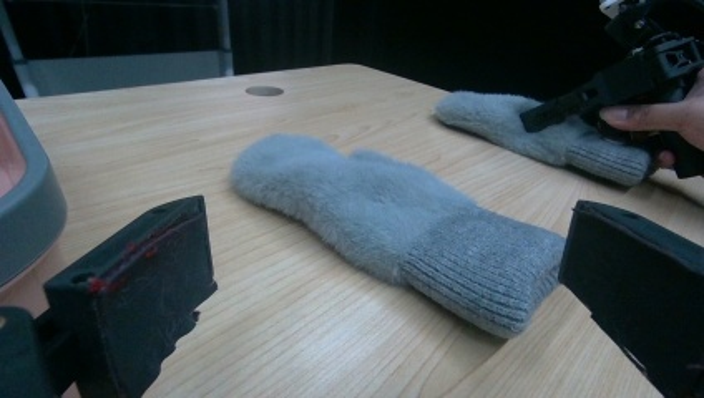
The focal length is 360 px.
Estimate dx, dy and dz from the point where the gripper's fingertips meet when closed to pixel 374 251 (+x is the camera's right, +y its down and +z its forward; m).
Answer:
(0.002, 0.020, 0.080)

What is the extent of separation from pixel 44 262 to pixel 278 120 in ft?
1.04

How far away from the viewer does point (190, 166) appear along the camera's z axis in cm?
28.6

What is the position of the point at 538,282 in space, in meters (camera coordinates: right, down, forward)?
(0.085, 0.038, 0.164)

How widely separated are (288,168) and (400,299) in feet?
0.36

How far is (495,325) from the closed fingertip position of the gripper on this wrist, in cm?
8.2

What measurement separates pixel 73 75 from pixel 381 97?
112.3cm

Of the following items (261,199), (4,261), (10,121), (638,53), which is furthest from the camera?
(638,53)

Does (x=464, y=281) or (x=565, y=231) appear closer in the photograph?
(x=464, y=281)

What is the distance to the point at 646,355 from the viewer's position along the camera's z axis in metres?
0.07

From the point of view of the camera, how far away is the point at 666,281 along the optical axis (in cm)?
6.6

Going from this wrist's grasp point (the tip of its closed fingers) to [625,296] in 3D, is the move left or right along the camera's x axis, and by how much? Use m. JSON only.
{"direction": "right", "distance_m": 0.047}

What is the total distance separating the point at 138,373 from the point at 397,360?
11.5cm

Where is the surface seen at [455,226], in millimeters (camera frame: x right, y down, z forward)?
(56, 15, 197)

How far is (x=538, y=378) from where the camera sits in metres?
0.15

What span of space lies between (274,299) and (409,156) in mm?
206

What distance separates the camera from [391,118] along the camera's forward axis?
1.407ft

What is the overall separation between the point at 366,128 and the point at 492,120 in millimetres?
136

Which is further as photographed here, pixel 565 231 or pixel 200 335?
pixel 565 231

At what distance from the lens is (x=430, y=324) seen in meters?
0.17

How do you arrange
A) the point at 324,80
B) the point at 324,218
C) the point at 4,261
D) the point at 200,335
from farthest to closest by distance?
the point at 324,80 > the point at 324,218 > the point at 200,335 > the point at 4,261

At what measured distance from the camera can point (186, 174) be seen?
0.28m

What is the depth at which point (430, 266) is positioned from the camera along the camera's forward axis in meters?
0.18

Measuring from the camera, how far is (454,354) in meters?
0.16

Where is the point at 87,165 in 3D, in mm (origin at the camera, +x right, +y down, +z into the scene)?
(-203, -26, 274)

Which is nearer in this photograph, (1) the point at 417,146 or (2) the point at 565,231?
(2) the point at 565,231

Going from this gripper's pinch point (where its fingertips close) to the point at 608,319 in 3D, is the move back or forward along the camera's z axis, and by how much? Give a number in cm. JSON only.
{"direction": "back", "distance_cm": 3.5}
